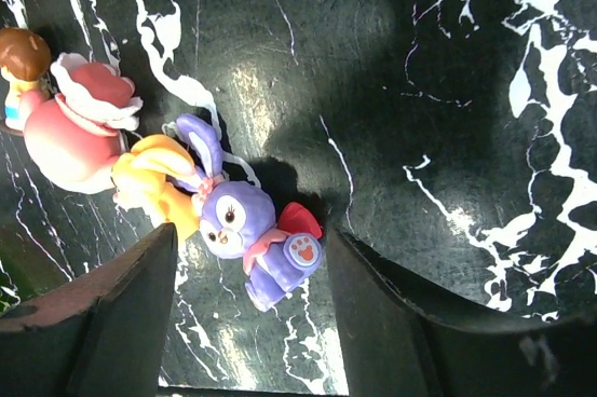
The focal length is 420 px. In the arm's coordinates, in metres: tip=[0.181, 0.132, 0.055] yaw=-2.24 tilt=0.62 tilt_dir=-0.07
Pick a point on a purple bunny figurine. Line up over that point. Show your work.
Purple bunny figurine: at (238, 228)
Where the gripper would land: (289, 189)
Gap right in the picture ≈ -0.012 m
Gap up in the picture ≈ -0.008 m
Picture right, in the arm's axes = (cos(yaw), sin(yaw)) = (cos(-2.24), sin(-2.24)) = (-0.620, -0.784)
Picture up, in the arm's axes = (-sin(yaw), cos(yaw)) = (0.784, -0.620)
Move = gap right × picture right + gap up × picture up = -0.012 × (-0.620, -0.784) + (-0.008) × (0.784, -0.620) = (0.001, 0.014) m
New position = tip + move = (0.181, 0.132) + (0.001, 0.014) = (0.182, 0.146) m
Distance to move = √(0.001² + 0.014²) = 0.014 m
Lined up to begin with (within 0.02 m)? 0.014 < 0.02, so yes
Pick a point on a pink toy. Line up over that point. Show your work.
Pink toy: at (72, 131)
Where the gripper would land: (289, 189)
Gap right in the picture ≈ -0.085 m
Gap up in the picture ≈ 0.027 m
Picture right, in the arm's axes = (cos(yaw), sin(yaw)) = (cos(-2.24), sin(-2.24)) = (-0.620, -0.784)
Picture up, in the arm's axes = (-sin(yaw), cos(yaw)) = (0.784, -0.620)
Move = gap right × picture right + gap up × picture up = -0.085 × (-0.620, -0.784) + 0.027 × (0.784, -0.620) = (0.074, 0.050) m
New position = tip + move = (0.181, 0.132) + (0.074, 0.050) = (0.255, 0.182) m
Distance to move = √(0.074² + 0.050²) = 0.089 m
Lined up to begin with (within 0.02 m)? 0.089 ≥ 0.02, so no
